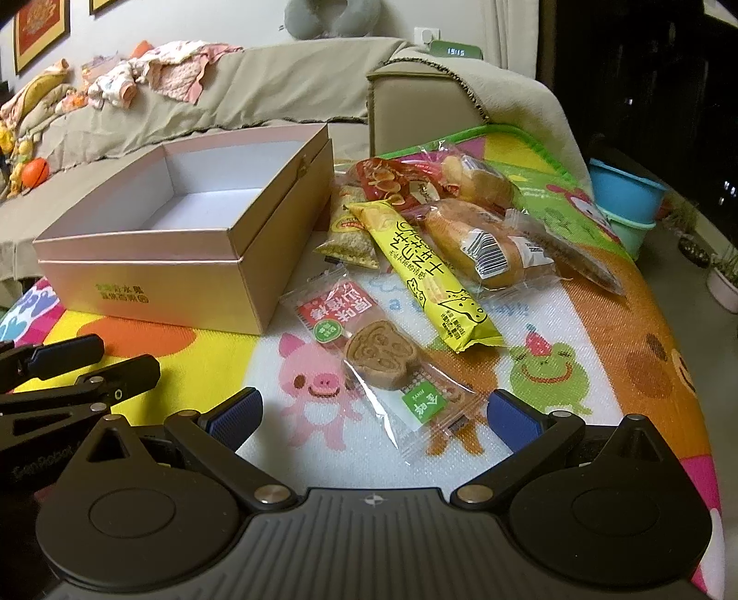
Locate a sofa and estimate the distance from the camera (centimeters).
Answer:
(277, 93), 87.3 centimeters

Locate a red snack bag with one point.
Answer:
(397, 185)

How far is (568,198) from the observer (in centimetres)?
33.6

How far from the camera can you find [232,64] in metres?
0.822

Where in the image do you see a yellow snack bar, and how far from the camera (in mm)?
[429,277], 185 mm

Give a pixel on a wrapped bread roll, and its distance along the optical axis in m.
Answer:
(480,245), 0.191 m

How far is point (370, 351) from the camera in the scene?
0.164 metres

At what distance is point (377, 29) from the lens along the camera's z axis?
88.9cm

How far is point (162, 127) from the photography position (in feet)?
3.077

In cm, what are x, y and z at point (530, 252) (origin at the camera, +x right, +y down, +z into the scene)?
(9.6, -3.6, 19.3)

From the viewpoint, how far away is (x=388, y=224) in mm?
211

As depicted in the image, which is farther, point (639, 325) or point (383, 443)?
point (639, 325)

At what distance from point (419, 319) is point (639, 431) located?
138 mm

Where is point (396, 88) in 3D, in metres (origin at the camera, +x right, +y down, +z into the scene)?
(0.029, -0.276, 0.363)

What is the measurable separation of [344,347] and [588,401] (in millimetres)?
127

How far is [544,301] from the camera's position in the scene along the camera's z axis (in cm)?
20.2

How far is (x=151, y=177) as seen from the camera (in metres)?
0.281

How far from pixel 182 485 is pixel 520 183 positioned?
41.3 centimetres

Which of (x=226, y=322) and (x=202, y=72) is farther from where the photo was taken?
(x=202, y=72)

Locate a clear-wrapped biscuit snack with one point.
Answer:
(383, 356)

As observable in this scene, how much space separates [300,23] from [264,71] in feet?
0.716

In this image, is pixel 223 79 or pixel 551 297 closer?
pixel 551 297
